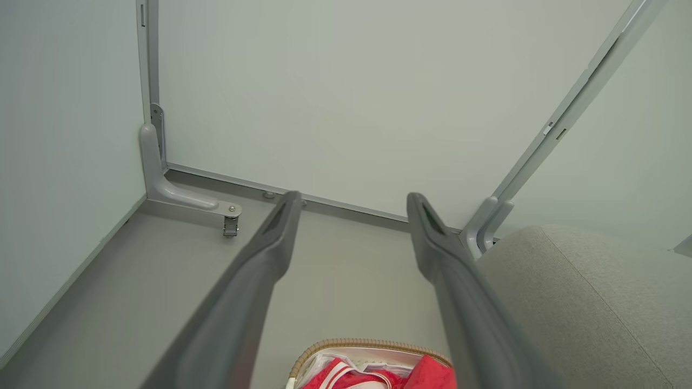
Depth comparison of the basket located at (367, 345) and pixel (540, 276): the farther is pixel (540, 276).
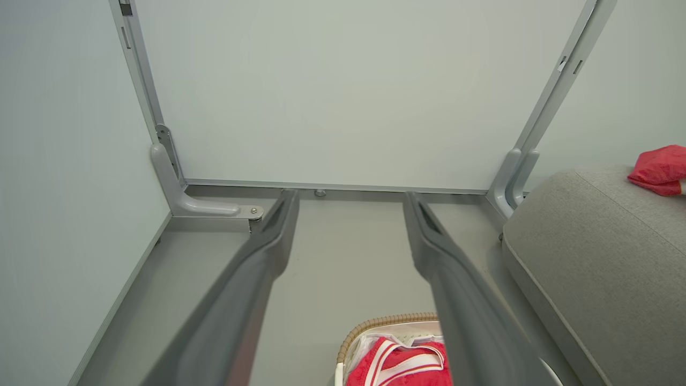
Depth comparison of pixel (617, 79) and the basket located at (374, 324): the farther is pixel (617, 79).
